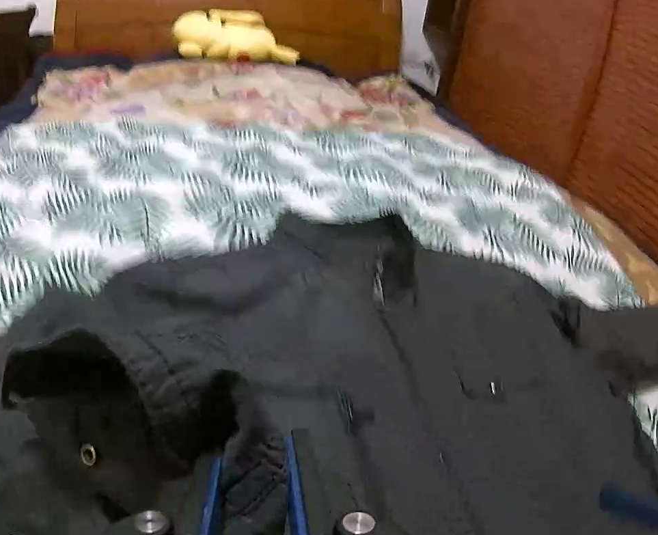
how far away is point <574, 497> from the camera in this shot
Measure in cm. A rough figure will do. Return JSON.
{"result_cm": 26}
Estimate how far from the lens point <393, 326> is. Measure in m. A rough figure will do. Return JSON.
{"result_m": 0.40}
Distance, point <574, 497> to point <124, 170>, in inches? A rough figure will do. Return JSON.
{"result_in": 28}
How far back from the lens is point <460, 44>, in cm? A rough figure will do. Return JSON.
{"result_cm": 146}
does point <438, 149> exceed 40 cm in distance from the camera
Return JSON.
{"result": true}
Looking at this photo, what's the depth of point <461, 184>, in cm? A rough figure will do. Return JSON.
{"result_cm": 79}
